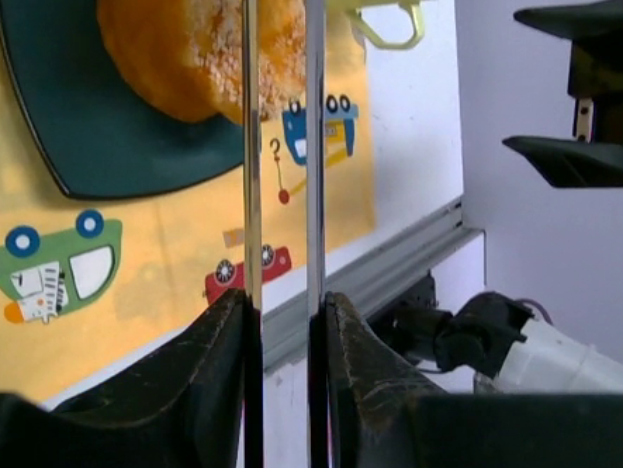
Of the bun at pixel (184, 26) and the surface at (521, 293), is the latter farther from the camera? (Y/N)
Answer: Y
